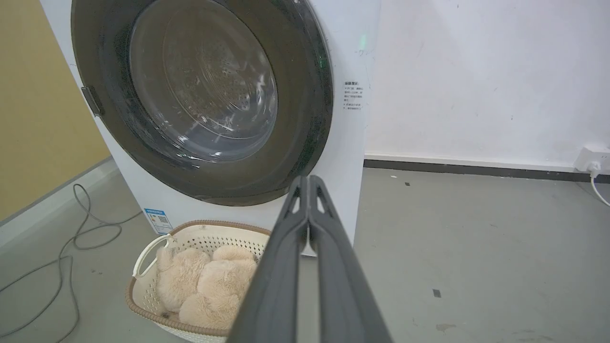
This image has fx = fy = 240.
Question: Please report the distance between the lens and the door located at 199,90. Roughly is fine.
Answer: 0.48 m or so.

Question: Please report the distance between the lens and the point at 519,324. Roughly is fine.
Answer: 0.49 m or so.

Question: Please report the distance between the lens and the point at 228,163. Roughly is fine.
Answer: 0.50 m or so.

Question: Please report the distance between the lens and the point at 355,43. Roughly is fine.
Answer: 0.34 m or so.

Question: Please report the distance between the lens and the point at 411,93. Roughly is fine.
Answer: 0.84 m or so.

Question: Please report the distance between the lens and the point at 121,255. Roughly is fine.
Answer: 0.71 m or so.

